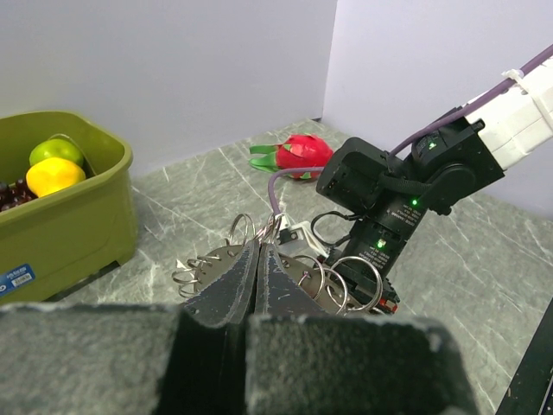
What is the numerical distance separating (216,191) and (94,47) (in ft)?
1.057

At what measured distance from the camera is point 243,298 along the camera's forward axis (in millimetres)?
85

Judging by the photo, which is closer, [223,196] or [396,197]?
[396,197]

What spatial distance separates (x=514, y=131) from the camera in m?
0.294

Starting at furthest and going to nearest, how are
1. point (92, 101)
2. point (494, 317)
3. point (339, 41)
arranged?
point (339, 41) → point (92, 101) → point (494, 317)

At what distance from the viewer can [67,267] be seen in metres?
0.433

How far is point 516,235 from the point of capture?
0.613 metres

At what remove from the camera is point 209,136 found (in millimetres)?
808

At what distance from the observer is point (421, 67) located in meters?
0.770

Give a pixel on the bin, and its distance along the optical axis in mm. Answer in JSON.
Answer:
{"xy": [86, 216], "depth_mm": 417}

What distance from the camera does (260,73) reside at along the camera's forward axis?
0.815 meters

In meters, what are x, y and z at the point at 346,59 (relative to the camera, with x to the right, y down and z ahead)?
(0.190, -0.403, 0.902)

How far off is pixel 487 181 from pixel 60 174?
0.532 meters

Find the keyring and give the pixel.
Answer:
[352, 278]

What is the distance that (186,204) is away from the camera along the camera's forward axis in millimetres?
646

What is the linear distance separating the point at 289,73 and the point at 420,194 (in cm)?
64.5

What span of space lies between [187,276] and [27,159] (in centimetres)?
34.8

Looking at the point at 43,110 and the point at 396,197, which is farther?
the point at 43,110

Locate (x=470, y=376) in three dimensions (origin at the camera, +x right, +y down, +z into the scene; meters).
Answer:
(0.231, 0.197, 0.396)
